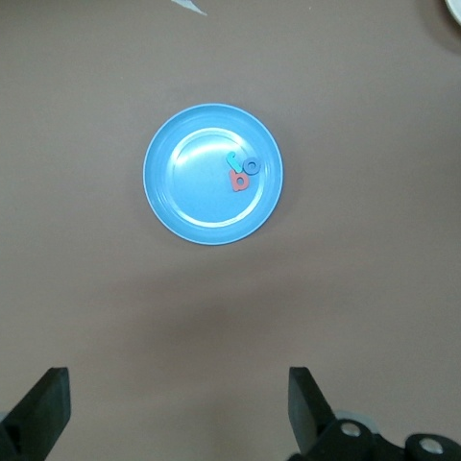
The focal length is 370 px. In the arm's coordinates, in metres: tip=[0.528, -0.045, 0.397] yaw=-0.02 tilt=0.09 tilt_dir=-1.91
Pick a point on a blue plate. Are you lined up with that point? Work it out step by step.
Blue plate: at (212, 167)
Going straight down, the gripper lands at: (204, 230)
Gap right in the picture ≈ 0.012 m
Gap up in the picture ≈ 0.090 m
Picture right, in the arm's axes = (cos(yaw), sin(yaw)) = (cos(-0.02), sin(-0.02)) = (1.000, -0.020)
Picture up, in the arm's axes = (-sin(yaw), cos(yaw)) = (0.020, 1.000)
Move = gap right × picture right + gap up × picture up = 0.012 × (1.000, -0.020) + 0.090 × (0.020, 1.000) = (0.014, 0.090) m
Target = tip + move = (0.528, -0.045) + (0.014, 0.090) = (0.542, 0.045) m
Length of the move = √(0.014² + 0.090²) = 0.091 m
Lined up (within 0.02 m)? 0.091 ≥ 0.02, so no
